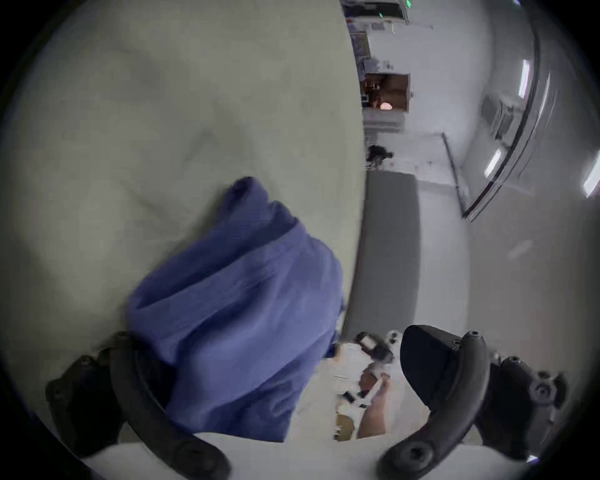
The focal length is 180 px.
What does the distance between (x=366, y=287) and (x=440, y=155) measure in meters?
6.30

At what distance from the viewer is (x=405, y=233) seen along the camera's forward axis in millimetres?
1181

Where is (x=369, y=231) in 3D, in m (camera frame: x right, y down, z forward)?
(0.517, -0.072, 1.272)

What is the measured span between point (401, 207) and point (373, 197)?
0.25m

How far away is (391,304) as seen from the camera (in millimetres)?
1048

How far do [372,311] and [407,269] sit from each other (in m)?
0.39

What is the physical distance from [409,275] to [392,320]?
0.33 m

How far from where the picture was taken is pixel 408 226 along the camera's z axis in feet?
3.91

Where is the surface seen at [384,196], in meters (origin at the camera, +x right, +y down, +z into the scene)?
(0.690, -0.362, 1.336)

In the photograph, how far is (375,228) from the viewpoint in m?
1.26

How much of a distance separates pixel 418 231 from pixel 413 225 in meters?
0.06

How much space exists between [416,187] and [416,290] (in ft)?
2.81

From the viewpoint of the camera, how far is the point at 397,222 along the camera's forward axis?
1.23 meters

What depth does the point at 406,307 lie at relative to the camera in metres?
1.01

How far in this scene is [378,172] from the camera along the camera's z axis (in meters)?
1.44

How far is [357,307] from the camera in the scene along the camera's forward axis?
1106 mm

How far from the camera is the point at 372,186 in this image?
1.41 m

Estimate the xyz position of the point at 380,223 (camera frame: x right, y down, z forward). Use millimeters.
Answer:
(608, -130, 1267)
